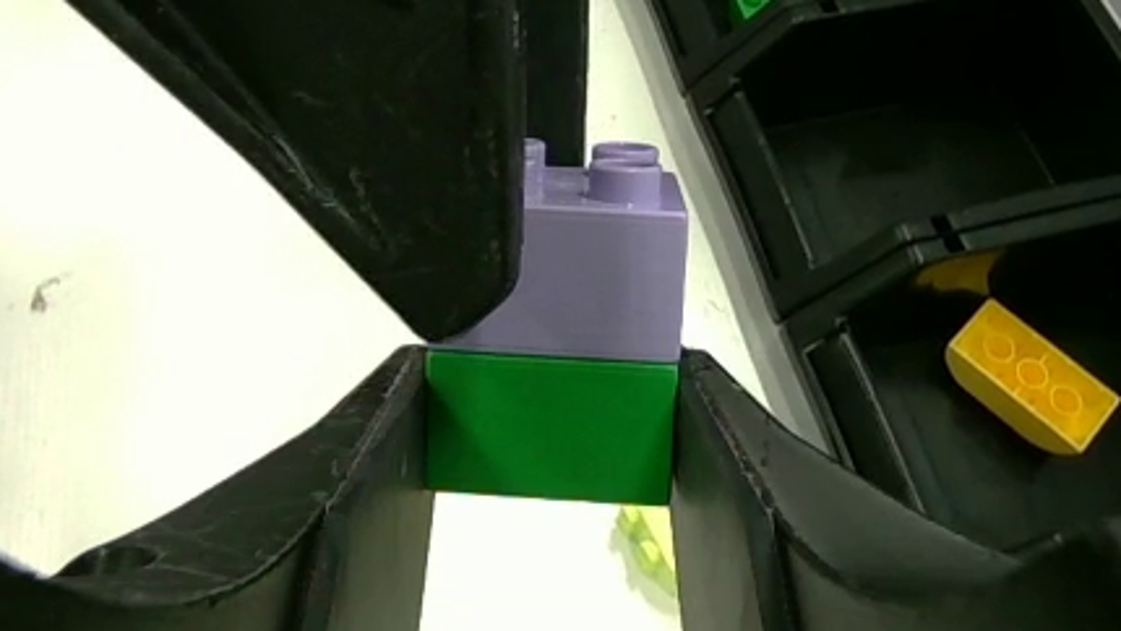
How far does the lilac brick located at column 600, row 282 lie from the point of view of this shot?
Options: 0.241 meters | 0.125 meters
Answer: 0.125 meters
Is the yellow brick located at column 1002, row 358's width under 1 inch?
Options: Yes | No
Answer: No
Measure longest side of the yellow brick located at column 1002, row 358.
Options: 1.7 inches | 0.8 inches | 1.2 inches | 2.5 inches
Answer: 2.5 inches
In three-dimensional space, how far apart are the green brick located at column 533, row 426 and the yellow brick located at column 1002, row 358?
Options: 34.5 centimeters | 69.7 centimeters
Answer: 34.5 centimeters
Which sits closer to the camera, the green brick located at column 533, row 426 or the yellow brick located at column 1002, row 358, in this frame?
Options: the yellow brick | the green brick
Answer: the green brick
